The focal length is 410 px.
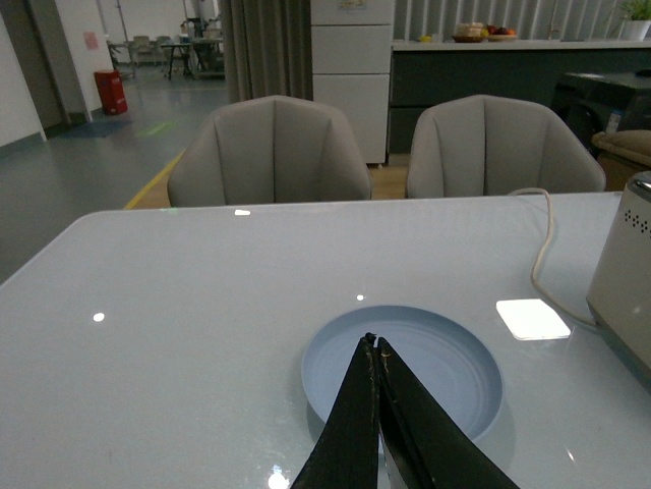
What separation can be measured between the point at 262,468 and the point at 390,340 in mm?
198

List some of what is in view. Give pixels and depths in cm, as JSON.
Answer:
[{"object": "plate", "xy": [448, 372], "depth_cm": 42.4}]

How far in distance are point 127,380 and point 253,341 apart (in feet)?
0.459

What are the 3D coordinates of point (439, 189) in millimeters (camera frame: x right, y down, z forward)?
(272, -143, 965)

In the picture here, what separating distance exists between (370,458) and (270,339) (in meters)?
0.429

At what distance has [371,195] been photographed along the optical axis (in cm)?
91.3

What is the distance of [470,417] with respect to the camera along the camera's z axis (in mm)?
377

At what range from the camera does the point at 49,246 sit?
0.711m

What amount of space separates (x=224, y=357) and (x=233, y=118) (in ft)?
2.328

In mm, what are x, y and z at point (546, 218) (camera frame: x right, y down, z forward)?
(417, -59, 761)

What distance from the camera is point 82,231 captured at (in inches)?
29.88

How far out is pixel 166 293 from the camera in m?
0.574

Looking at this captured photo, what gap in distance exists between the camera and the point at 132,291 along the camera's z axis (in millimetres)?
582

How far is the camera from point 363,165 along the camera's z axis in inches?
37.04

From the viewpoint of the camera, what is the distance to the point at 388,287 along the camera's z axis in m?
0.573

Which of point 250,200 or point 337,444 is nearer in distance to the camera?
point 337,444

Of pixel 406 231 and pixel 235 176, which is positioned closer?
pixel 406 231

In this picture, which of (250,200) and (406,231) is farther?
(250,200)
